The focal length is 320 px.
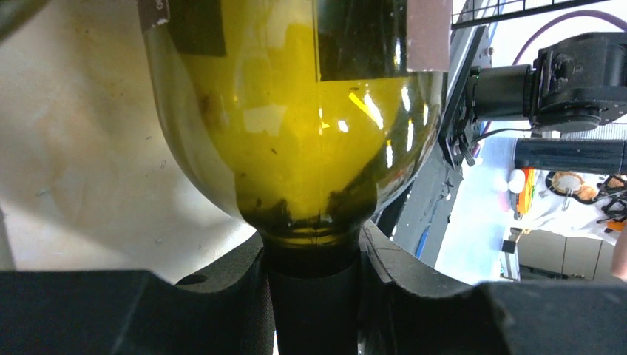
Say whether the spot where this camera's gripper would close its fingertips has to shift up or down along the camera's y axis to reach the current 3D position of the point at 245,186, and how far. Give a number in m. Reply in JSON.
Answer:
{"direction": "up", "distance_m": 0.018}

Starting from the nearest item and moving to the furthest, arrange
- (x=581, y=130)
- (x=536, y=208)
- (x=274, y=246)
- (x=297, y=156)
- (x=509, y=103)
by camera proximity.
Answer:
(x=297, y=156)
(x=274, y=246)
(x=581, y=130)
(x=509, y=103)
(x=536, y=208)

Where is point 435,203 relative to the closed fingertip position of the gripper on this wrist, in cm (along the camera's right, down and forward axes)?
(12.6, 0.8, 19.4)

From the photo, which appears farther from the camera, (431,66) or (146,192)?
(146,192)

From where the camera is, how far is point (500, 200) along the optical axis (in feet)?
2.061

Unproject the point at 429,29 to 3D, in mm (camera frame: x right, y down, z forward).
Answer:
(23, -31, 65)

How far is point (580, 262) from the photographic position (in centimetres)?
327.7

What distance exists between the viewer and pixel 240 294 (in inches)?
2.49

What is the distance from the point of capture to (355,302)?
0.316ft

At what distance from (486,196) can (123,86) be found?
1.822 ft

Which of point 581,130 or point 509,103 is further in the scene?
point 509,103

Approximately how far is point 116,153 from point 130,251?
0.035m

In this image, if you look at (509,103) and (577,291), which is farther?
(509,103)

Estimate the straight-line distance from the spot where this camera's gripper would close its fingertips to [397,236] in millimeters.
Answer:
155

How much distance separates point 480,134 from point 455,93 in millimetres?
97

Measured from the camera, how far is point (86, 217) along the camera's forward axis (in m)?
0.101

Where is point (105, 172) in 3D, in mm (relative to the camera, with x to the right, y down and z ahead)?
(-70, -2, 103)

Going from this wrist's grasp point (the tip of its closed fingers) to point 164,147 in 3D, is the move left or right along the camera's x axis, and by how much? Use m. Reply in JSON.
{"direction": "left", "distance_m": 0.057}

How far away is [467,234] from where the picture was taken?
46.3 centimetres

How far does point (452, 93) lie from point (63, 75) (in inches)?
14.03

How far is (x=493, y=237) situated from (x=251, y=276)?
0.650 m

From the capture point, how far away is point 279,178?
0.064 m

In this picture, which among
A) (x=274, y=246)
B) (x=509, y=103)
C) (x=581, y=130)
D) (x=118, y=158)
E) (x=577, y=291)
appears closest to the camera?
(x=577, y=291)

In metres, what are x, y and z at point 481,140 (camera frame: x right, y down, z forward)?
(0.234, -0.052, 0.456)

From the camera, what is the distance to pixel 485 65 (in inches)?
16.83

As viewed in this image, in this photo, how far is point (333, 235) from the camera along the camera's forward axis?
0.081 metres

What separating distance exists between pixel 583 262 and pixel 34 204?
4.328 metres
